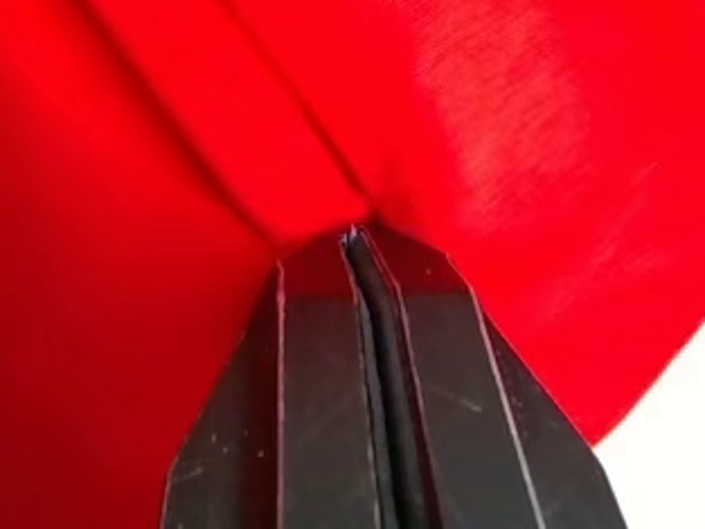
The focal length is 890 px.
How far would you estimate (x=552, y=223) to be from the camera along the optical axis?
3.78 inches

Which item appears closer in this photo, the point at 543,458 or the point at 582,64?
the point at 543,458

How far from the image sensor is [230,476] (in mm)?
64

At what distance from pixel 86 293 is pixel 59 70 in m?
0.024

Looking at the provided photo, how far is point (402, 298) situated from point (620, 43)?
0.041 metres

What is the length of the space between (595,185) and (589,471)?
0.128 ft

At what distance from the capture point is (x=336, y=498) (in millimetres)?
62

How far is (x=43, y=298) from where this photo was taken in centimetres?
9.0

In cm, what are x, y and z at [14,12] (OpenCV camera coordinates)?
(-3.6, -2.7, 9.0)

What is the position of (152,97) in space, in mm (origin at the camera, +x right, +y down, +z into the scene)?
(-21, -17, 90)

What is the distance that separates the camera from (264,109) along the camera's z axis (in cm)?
9.1

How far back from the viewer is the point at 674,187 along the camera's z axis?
0.099 m

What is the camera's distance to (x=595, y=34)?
9.5cm

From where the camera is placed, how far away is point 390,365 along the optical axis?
72mm

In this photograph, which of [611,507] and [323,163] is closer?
[611,507]

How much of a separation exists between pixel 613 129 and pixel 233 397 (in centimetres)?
5.2

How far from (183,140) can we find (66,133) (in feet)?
0.041

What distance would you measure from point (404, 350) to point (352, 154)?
0.091ft

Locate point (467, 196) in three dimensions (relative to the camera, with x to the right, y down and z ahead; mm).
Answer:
(12, -7, 93)

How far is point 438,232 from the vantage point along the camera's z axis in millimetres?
93
